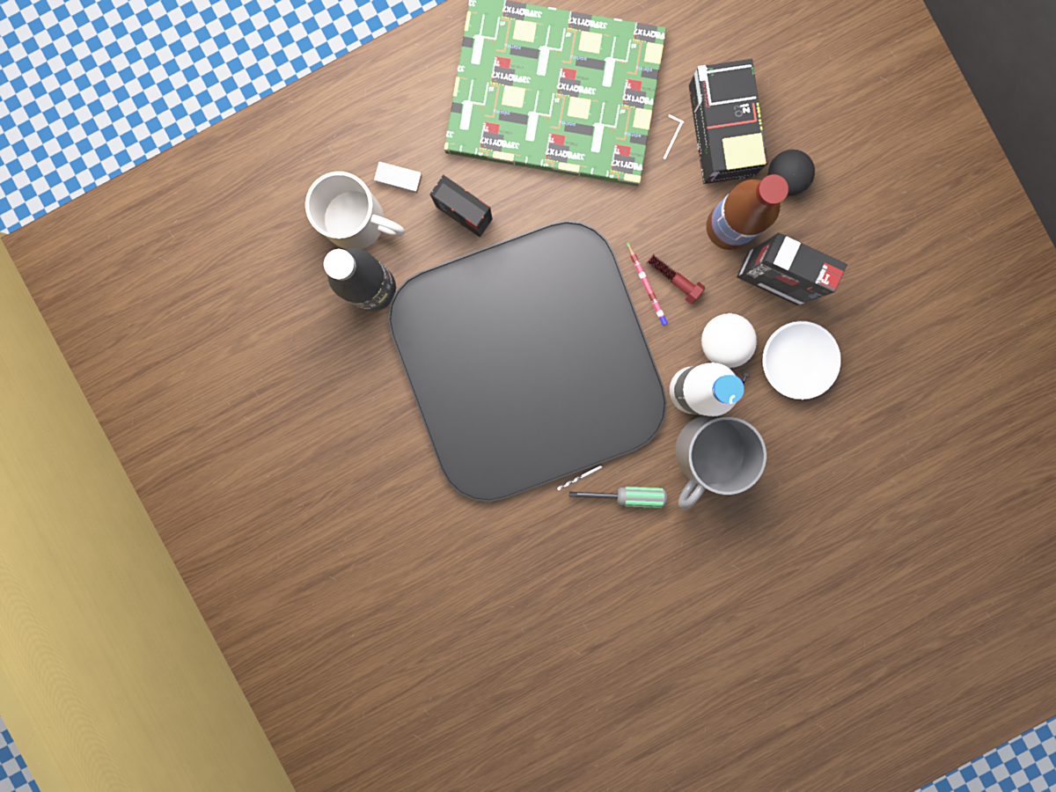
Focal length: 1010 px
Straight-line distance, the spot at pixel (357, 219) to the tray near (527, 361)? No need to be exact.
0.3 metres
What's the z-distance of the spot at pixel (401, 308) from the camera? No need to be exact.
1.3 metres
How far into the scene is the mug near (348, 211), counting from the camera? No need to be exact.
1.3 metres
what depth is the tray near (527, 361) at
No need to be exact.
1.3 metres
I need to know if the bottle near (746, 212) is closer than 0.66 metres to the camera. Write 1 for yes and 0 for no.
0
